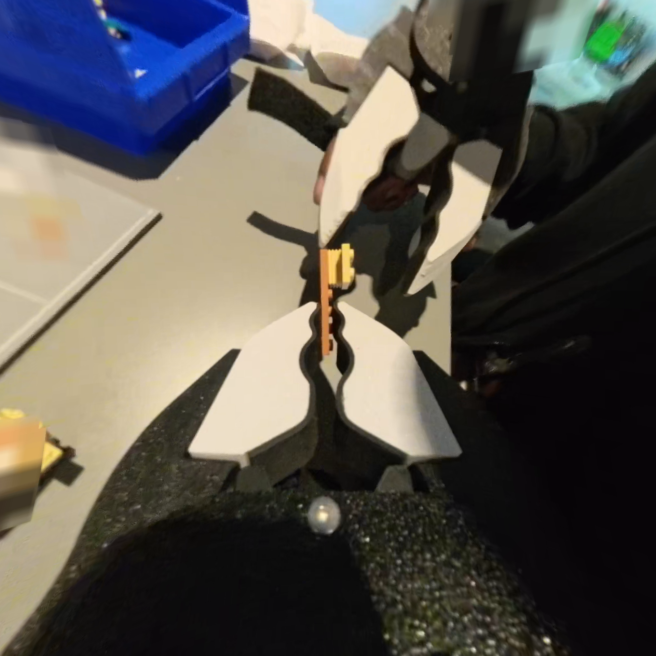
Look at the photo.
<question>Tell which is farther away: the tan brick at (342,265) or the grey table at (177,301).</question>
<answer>the grey table</answer>
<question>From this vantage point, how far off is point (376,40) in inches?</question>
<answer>5.3 in</answer>
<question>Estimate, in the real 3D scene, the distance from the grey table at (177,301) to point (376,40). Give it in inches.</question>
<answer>7.0 in</answer>
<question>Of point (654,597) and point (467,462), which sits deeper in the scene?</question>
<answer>point (654,597)</answer>
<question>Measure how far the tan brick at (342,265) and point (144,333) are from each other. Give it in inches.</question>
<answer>5.0 in</answer>
